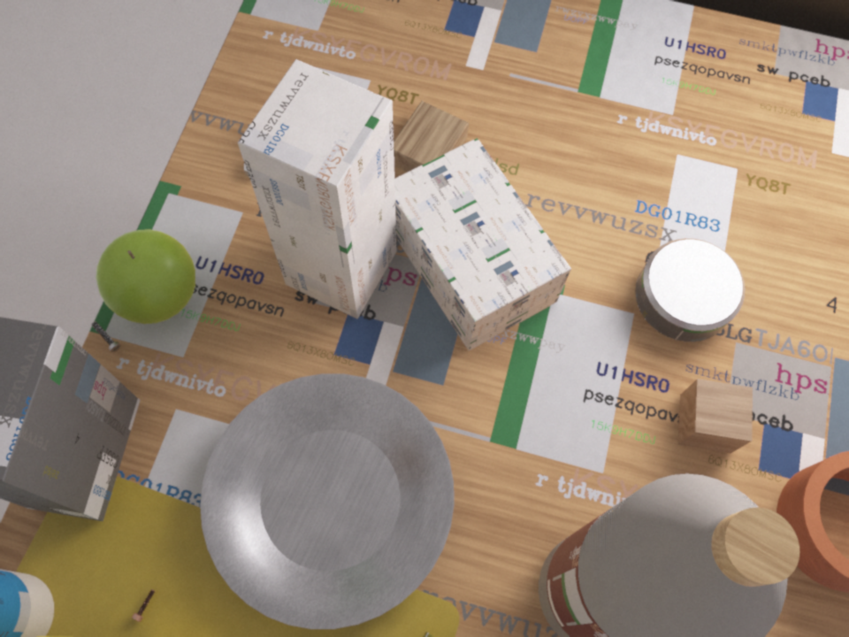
Along the viewing direction, how far away is the point at (419, 507)? Answer in centimetres. Roughly is fine. Spell it out.
sixty-two centimetres
How far does the box at (476, 243) sit from the point at (385, 174)? Answer in centimetres. Roughly is fine. Spell it out.
eleven centimetres
Does the bolt at (140, 612) fall at a range of less than 140 centimetres from the camera? Reply YES or NO.
YES
Camera-to-box at (476, 243) range? Answer in centimetres. Roughly is fine. Spell it out.
sixty-five centimetres
What's the camera depth reading for the cube at (715, 416)? Answer in centimetres. Roughly is fine. Spell it out.
sixty-two centimetres
